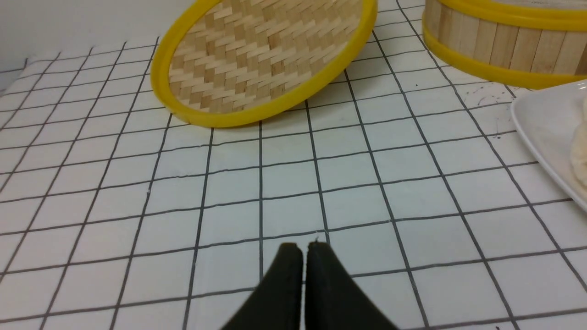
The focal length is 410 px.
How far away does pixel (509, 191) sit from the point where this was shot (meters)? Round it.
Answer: About 0.30 m
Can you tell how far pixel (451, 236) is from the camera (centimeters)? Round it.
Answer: About 28 cm
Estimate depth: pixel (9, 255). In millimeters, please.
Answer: About 314 mm
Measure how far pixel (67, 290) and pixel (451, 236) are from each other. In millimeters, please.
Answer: About 263 mm
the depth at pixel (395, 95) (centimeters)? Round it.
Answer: About 41 cm
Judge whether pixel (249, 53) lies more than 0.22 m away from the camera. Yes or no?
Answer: Yes
